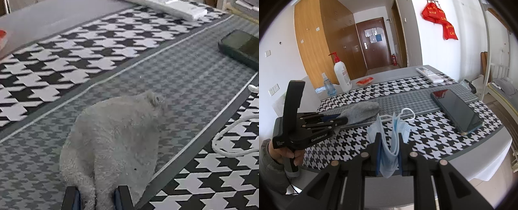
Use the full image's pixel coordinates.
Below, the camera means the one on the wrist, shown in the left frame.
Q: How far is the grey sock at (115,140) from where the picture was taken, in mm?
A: ~134 mm
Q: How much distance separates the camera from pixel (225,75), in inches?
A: ~9.8 in
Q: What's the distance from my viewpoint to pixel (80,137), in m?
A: ~0.138 m
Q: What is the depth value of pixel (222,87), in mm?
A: ~231 mm
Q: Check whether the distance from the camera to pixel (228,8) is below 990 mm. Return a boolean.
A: false
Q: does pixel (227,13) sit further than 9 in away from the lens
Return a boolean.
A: true
